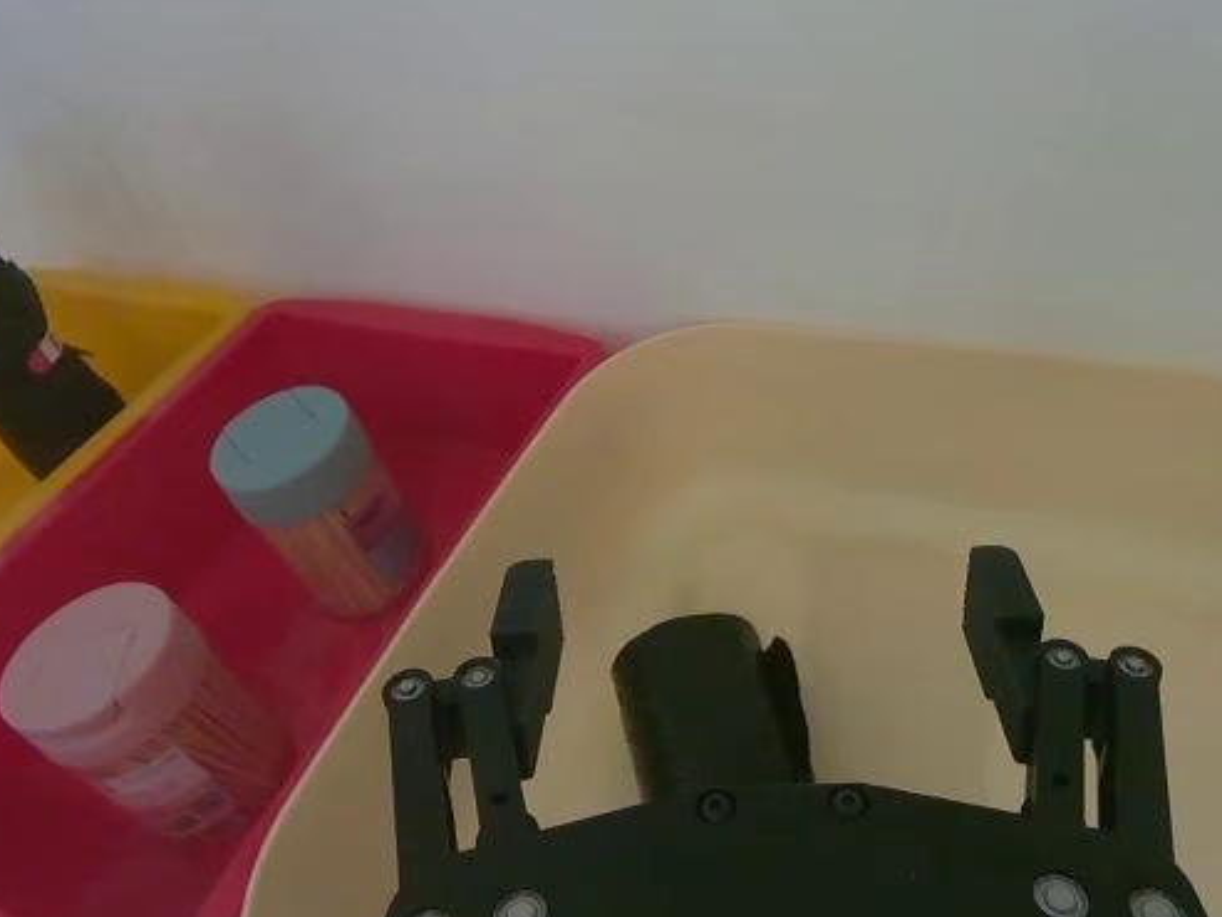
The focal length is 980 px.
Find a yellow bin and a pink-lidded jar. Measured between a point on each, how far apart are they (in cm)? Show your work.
Yellow bin: at (147, 330), depth ≈ 46.5 cm
Pink-lidded jar: at (117, 690), depth ≈ 27.1 cm
Gap in the image plane ≈ 15.1 cm
Depth gap = 46.5 - 27.1 = 19.4 cm
Distance = √(gap in the image plane² + depth gap²) = √(15.1² + 19.4²) = 24.6 cm
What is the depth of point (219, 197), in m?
0.43
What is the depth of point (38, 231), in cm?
50.2
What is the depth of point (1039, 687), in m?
0.14
